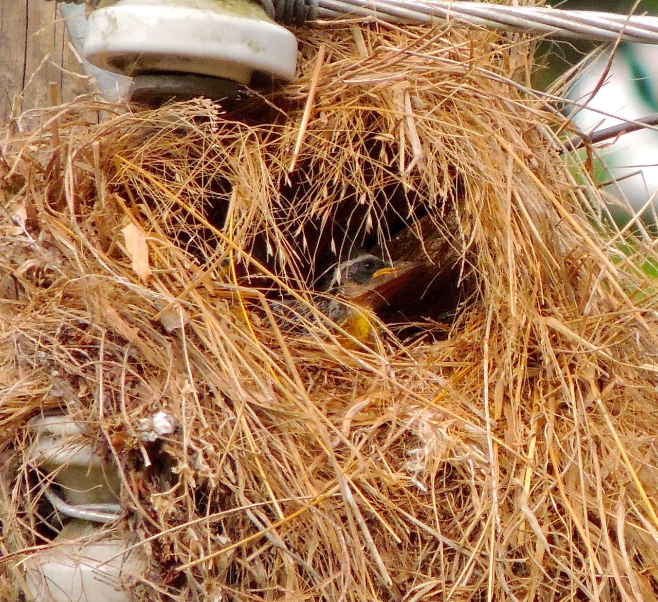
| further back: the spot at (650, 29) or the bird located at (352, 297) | bird located at (352, 297) |
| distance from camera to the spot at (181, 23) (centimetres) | 62.0 |
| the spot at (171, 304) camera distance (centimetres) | 60.2 |
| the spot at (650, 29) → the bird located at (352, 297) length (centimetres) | 26.6 |
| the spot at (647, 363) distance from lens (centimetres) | 63.0 |
